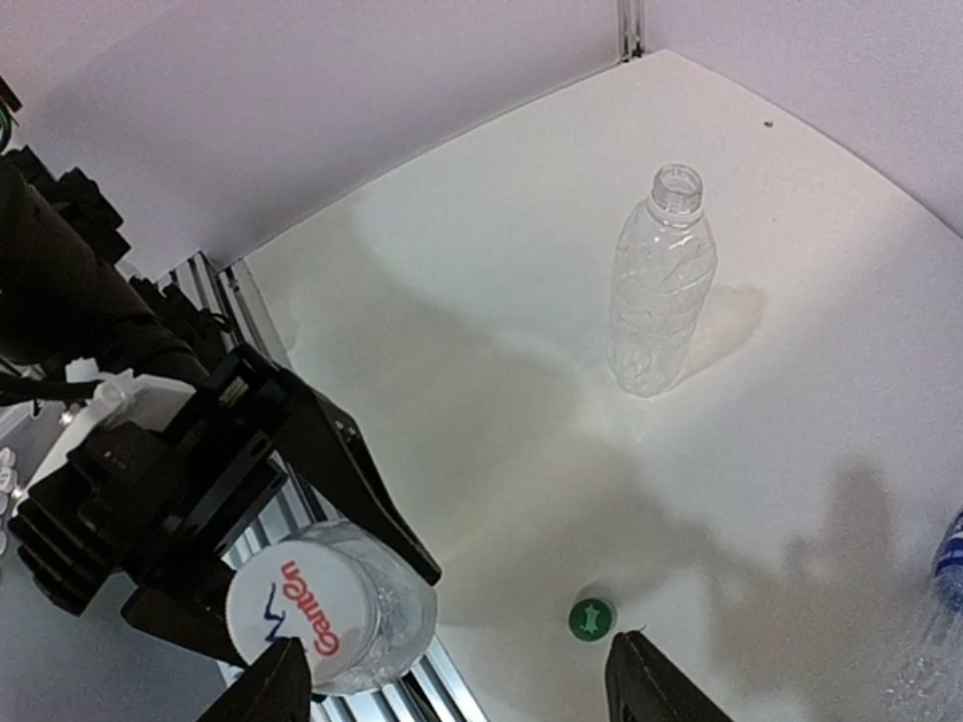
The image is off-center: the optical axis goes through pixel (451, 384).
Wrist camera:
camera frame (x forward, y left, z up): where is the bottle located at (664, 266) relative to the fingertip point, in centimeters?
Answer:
(19.8, -12.0, 12.0)
